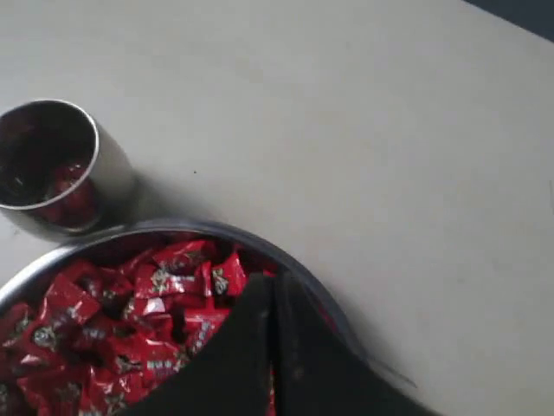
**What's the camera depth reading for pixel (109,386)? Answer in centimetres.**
22.9 cm

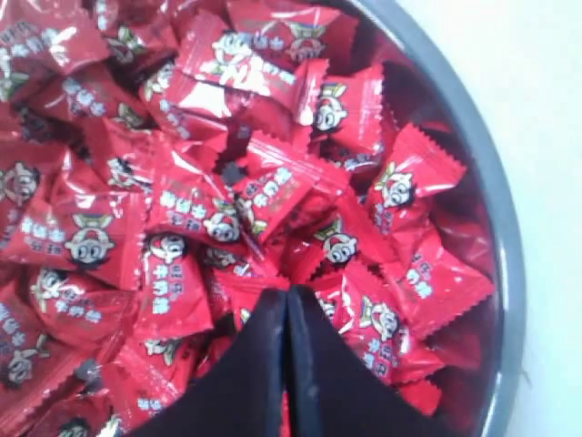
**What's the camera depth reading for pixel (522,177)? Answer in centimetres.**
17.4 cm

